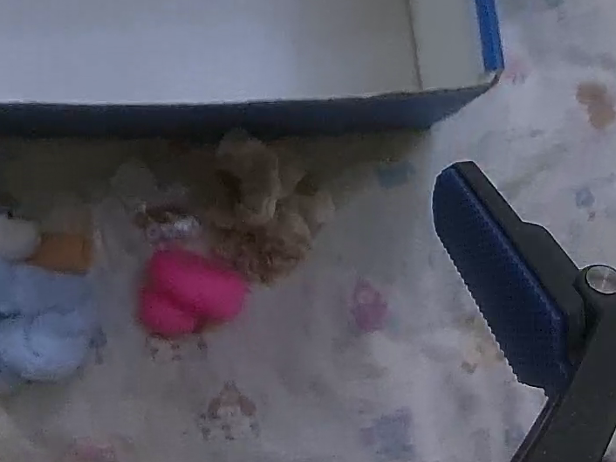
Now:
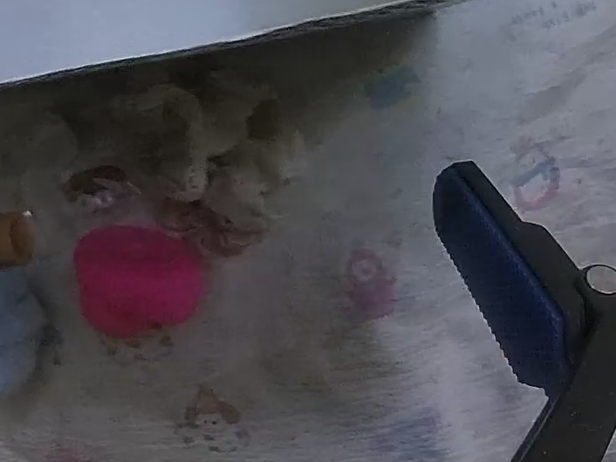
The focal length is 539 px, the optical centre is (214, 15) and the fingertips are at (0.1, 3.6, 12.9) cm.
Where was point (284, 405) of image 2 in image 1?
[292, 401]
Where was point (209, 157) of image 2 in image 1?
[275, 195]
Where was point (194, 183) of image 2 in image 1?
[267, 208]
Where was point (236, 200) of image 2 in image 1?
[290, 229]
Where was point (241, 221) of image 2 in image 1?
[290, 245]
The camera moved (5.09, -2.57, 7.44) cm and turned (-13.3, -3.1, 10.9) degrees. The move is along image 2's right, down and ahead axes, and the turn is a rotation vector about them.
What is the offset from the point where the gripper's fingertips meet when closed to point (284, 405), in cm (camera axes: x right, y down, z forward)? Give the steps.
Same point in image 1: (292, 401)
Lens distortion: noticeable, but triangulation still works here
Without the rotation = (292, 401) rotated by (13.3, 3.1, -10.9) degrees = (364, 219)
Shift in y = 219 - 405 = -186 px
Pixels from centre = 219 - 15 = 204 px
Depth = (focal length * move down - pixels from centre * move ahead) / shift = (539 * (-2.57) - 204 * 7.44) / (-186) = (-1385.23 - 1517.76) / (-186) = -2902.99 / (-186) = 15.6 cm
Right of the camera: about 2.5 cm
Down from the camera: about 14.1 cm
From the fingertips = (right, down, depth) - fingertips = (2.5, 14.1, 15.6) - (0.1, 3.6, 12.9) = (2.4, 10.5, 2.7) cm
Is that point where the fingertips would close? no
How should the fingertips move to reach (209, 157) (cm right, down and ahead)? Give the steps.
Same point in image 1: (275, 195)
Lens distortion: small
Without the rotation = (275, 195) rotated by (13.3, 3.1, -10.9) degrees = (321, 49)
Shift in x = 321 - 209 = 112 px
Pixels from centre = 321 - 214 = 107 px
Depth = (focal length * move right - pixels from centre * move ahead) / shift = (539 * 5.09 - 107 * 7.44) / 112 = (2743.51 - 796.08) / 112 = 1947.43 / 112 = 17.4 cm
Right of the camera = (x - centre x) * depth / focal length = (209 - 214) * 17.4 / 539 = -0.2 cm
Down from the camera = (y - centre y) * depth / focal length = (157 - 15) * 17.4 / 539 = 4.6 cm
From the fingertips = (right, down, depth) - fingertips = (-0.2, 4.6, 17.4) - (0.1, 3.6, 12.9) = (-0.3, 1.0, 4.5) cm
Is that point where the fingertips would close? no
